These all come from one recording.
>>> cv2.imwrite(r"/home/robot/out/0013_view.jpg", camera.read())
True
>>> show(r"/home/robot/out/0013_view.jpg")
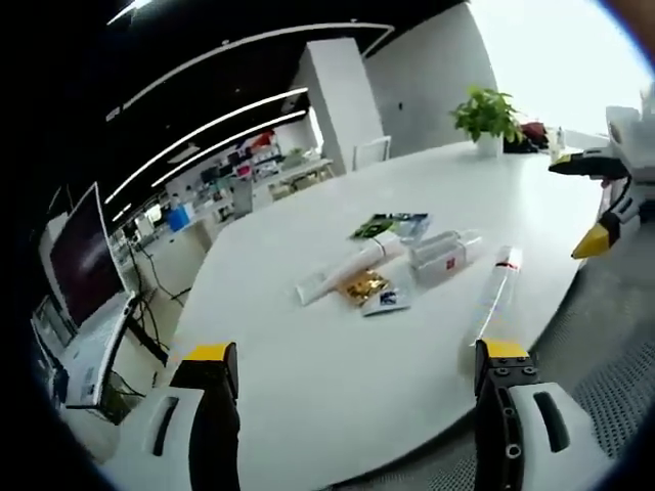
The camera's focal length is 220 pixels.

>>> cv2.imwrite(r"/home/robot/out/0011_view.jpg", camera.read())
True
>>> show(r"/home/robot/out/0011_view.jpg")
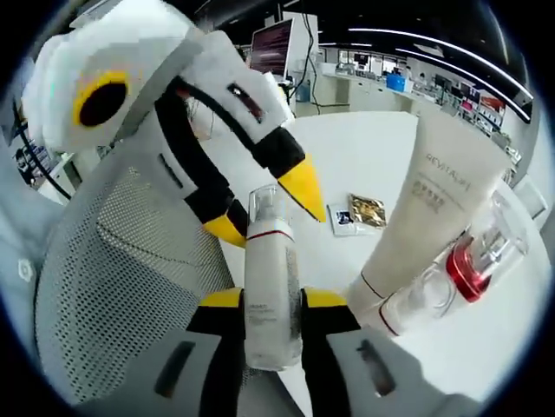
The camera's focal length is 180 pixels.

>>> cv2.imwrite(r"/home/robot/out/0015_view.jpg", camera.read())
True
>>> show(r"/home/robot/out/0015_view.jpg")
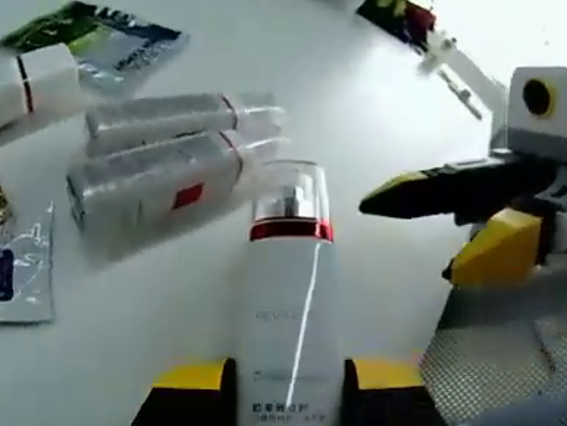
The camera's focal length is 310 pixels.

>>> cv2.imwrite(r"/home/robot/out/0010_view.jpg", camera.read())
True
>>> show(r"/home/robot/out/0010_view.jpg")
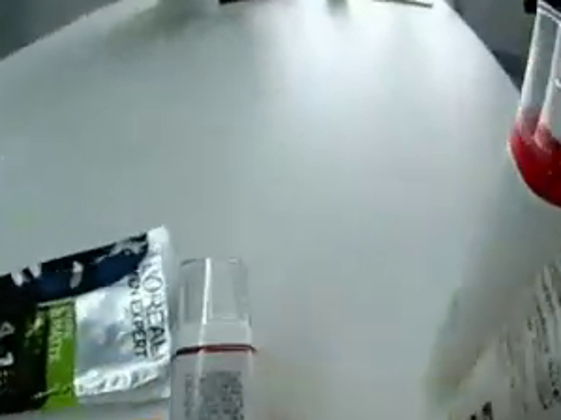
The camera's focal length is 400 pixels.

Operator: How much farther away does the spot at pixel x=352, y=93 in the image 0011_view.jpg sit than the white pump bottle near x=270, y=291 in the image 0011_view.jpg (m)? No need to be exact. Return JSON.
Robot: {"answer_m": 2.2}
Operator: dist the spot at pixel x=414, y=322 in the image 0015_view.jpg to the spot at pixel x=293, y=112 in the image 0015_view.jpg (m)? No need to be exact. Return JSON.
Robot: {"answer_m": 0.2}
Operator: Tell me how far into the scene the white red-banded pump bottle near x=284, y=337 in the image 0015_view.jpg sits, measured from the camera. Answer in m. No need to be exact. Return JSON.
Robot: {"answer_m": 0.1}
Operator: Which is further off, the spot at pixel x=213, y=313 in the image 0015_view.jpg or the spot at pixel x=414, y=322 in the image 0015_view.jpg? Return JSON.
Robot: {"answer": "spot at pixel x=414, y=322 in the image 0015_view.jpg"}
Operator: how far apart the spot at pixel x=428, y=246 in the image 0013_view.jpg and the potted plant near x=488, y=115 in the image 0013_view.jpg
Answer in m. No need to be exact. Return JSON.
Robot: {"answer_m": 0.8}
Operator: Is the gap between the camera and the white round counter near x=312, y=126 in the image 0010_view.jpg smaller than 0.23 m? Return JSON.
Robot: {"answer": false}
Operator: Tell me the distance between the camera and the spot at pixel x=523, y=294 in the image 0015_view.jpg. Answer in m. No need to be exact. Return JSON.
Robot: {"answer_m": 0.2}
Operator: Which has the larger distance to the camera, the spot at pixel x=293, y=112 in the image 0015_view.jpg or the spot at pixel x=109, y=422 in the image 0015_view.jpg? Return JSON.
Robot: {"answer": "spot at pixel x=293, y=112 in the image 0015_view.jpg"}
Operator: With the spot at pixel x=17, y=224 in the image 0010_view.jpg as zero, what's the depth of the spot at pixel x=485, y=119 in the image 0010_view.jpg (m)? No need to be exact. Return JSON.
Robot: {"answer_m": 0.1}
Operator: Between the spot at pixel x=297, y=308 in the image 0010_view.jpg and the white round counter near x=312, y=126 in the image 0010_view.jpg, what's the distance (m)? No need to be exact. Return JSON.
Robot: {"answer_m": 0.2}
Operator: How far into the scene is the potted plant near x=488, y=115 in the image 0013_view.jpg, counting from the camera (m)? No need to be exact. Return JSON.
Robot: {"answer_m": 0.7}
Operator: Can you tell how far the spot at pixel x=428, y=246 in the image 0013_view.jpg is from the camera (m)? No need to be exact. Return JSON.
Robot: {"answer_m": 0.3}
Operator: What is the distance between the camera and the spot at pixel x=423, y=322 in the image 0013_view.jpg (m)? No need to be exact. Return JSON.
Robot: {"answer_m": 0.2}
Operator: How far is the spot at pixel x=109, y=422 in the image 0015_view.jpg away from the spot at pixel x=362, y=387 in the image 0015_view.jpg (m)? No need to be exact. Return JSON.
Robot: {"answer_m": 0.1}
